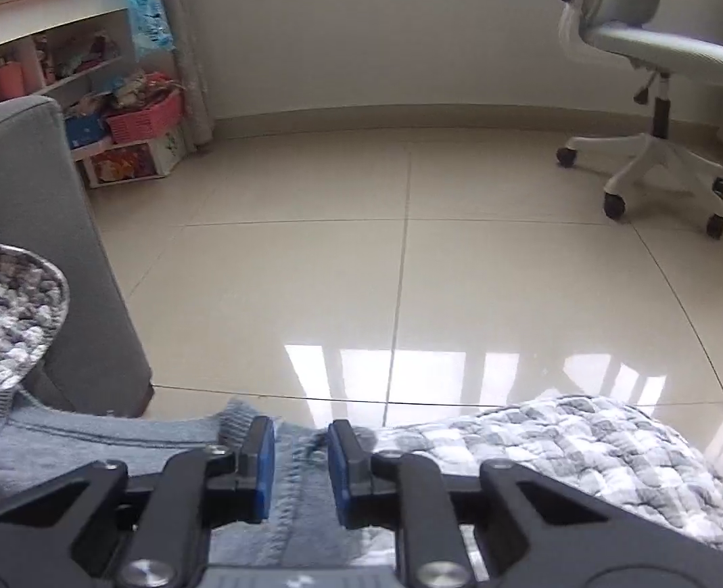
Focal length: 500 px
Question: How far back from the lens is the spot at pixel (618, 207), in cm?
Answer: around 117.2 centimeters

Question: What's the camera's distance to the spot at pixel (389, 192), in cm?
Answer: around 139.0 centimeters

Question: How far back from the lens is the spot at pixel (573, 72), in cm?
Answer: around 163.1 centimeters

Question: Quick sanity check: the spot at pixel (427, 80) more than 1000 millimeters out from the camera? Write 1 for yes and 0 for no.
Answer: 1

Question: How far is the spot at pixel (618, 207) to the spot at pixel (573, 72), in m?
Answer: around 0.761 meters

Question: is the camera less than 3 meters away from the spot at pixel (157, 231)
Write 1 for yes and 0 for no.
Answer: 1

